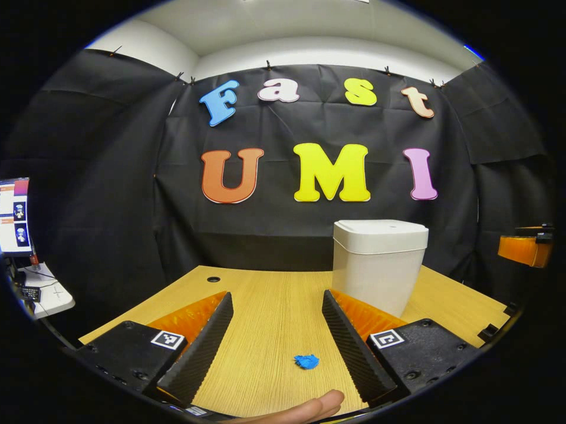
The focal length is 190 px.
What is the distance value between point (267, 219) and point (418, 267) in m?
0.585

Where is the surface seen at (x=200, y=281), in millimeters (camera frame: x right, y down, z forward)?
(-304, 291, 605)

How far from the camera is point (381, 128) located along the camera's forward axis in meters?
0.776

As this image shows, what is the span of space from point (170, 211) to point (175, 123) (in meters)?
0.526

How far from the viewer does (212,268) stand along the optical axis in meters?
0.756

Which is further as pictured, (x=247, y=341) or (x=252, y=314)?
(x=252, y=314)

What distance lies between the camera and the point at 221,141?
79.8 centimetres

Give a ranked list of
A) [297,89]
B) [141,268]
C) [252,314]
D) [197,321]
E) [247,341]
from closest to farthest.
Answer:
[197,321] → [247,341] → [252,314] → [141,268] → [297,89]

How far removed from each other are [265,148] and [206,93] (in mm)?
558

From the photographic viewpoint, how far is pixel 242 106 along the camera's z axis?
31.49 inches

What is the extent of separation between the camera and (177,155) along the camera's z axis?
2.515 feet

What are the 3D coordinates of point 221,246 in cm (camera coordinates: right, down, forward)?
(-26.3, 16.8, 77.0)

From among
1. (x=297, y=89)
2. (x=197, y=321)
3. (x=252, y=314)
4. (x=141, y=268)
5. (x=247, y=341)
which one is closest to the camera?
(x=197, y=321)

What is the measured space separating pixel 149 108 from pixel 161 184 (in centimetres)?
47.5

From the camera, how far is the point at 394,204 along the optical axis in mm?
742

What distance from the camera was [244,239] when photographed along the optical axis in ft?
2.503

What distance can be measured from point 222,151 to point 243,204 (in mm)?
302

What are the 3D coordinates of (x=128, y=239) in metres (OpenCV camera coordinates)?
(-0.663, 0.127, 0.599)

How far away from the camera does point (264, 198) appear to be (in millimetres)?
773

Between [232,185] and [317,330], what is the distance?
68.9cm

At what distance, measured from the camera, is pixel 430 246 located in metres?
0.667

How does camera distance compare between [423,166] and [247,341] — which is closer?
[247,341]

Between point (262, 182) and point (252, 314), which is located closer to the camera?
point (252, 314)
